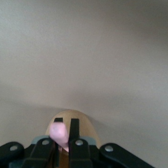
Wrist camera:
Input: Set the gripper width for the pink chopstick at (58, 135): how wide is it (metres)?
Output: 0.014 m.
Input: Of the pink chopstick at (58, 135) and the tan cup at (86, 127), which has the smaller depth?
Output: The pink chopstick.
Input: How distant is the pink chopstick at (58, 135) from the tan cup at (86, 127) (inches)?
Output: 6.7 in.
